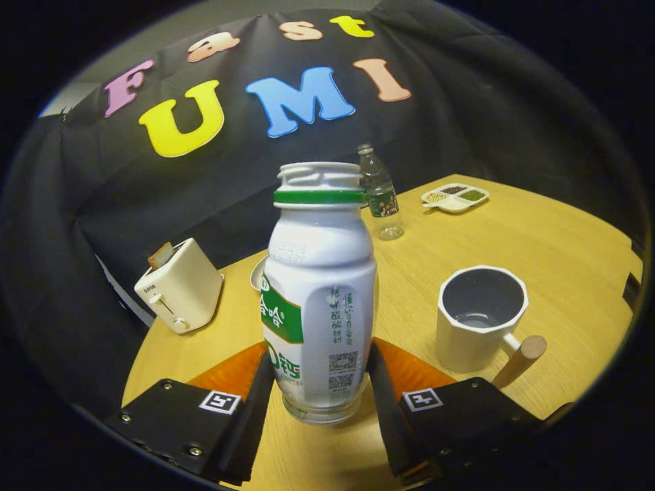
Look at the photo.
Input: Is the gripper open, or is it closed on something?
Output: Closed on a white bottle
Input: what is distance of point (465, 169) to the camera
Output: 88.6 cm
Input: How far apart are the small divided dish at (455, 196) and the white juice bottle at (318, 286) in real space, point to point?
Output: 56.3 cm
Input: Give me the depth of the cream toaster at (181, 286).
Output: 35.8 cm
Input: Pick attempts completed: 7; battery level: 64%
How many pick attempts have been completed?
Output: 7 attempts
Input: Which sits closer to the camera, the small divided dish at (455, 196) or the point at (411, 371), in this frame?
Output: the point at (411, 371)
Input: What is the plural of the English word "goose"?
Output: Geese
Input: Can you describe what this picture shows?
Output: A gripper holds a white bottle over a wooden table with a toaster, a mug, a clear bottle and a divided dish, in front of a black cloth with colorful letters.
